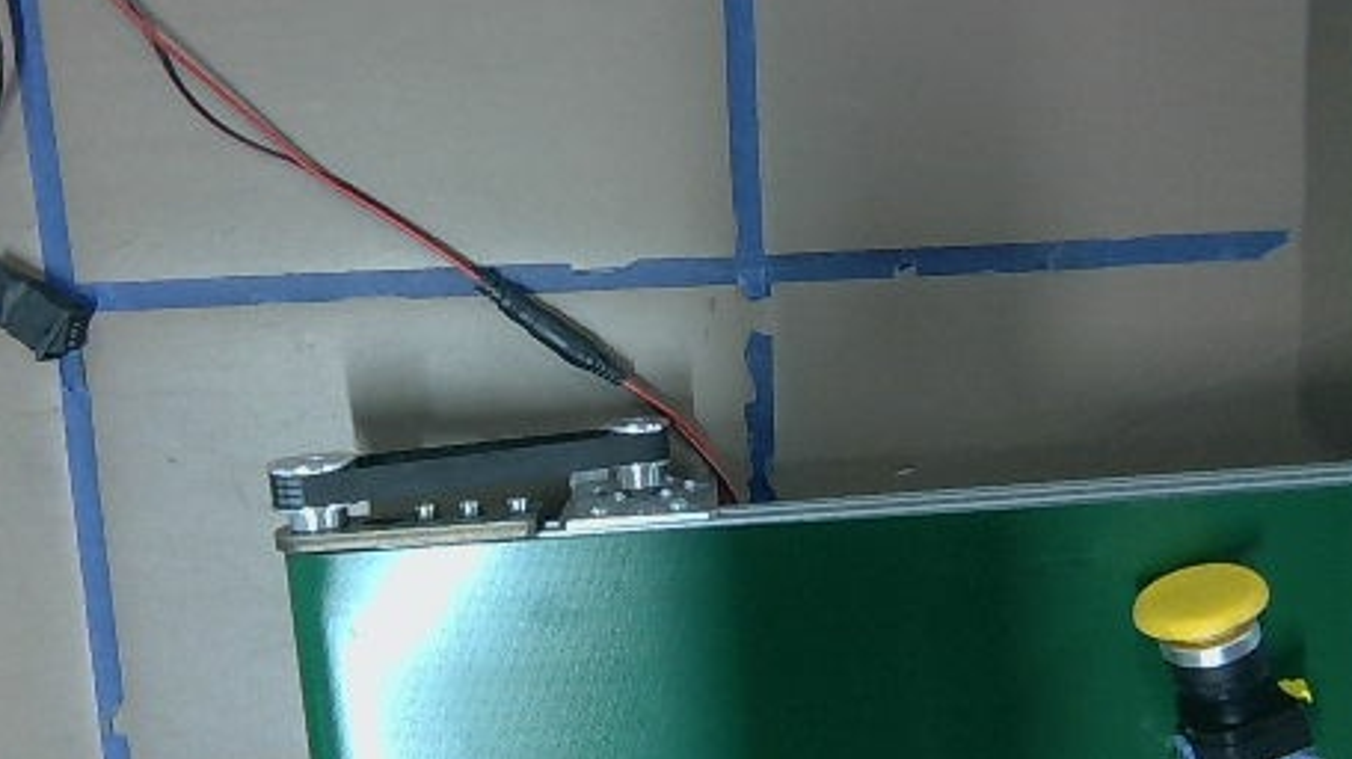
What length does the yellow-capped button seen at (1202, 603) have? Report lengths in mm. Tell me briefly.
around 38 mm
How far should the jaws open to grab the yellow-capped button seen at (1202, 603)? Report lengths in mm. Answer in a sentence.
It's about 24 mm across.
How far away from the viewer does the yellow-capped button seen at (1202, 603) sit? Report lengths in mm. Answer in a sentence.
That's 414 mm.
